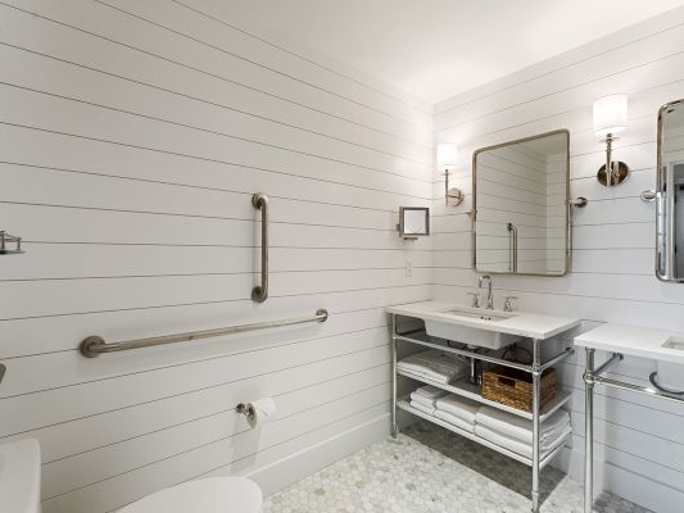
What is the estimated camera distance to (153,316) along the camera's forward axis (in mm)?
1439

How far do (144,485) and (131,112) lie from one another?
4.92ft

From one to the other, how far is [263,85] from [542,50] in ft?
5.13

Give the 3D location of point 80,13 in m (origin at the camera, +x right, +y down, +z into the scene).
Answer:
(-0.95, -0.88, 1.27)

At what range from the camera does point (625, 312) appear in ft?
6.20

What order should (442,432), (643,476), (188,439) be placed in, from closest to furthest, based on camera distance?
1. (188,439)
2. (643,476)
3. (442,432)

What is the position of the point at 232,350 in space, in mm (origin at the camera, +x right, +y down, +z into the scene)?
(-517, 445, 1686)

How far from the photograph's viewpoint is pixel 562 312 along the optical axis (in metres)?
2.11

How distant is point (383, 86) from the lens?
7.77ft

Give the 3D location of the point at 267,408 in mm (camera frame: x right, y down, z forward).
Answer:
(-349, 707, 1670)

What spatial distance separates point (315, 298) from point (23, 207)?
1.30 m

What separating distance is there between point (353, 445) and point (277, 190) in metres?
1.59

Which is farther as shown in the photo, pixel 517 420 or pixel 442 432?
pixel 442 432

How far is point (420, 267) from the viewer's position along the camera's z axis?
2634mm

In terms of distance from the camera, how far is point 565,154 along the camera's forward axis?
2096 mm

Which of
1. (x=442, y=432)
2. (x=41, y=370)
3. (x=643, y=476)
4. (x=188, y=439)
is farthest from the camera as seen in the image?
(x=442, y=432)

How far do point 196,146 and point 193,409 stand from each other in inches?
45.4

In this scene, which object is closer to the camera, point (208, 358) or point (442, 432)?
point (208, 358)

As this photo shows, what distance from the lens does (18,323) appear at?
1160mm

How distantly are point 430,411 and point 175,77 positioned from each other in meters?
2.23

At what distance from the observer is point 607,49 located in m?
1.95

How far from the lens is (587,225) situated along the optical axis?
202 cm

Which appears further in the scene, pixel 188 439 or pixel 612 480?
pixel 612 480
